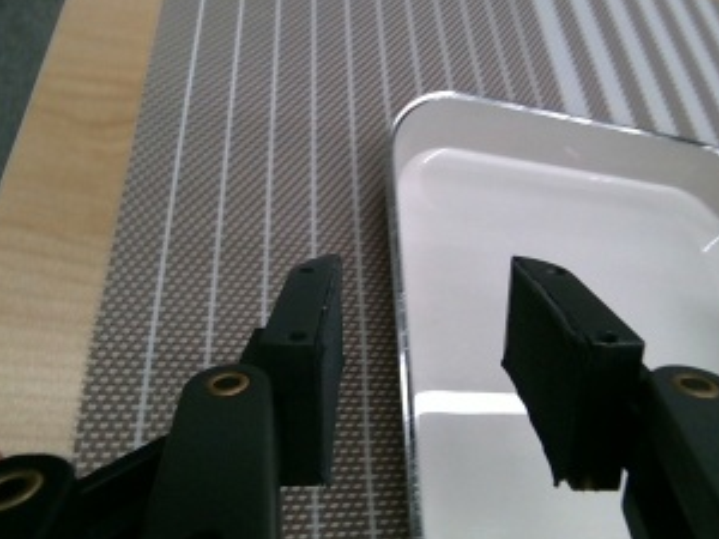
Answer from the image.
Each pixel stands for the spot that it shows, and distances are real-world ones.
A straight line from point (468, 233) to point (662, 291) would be 71 mm long.
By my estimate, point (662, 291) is 170 mm from the camera.
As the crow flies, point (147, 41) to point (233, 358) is 104 mm.
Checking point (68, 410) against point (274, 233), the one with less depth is point (68, 410).
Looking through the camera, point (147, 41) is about 162 mm away.
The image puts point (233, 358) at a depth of 125 mm.
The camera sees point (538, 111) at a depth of 167 mm.
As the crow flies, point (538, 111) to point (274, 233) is 94 mm.
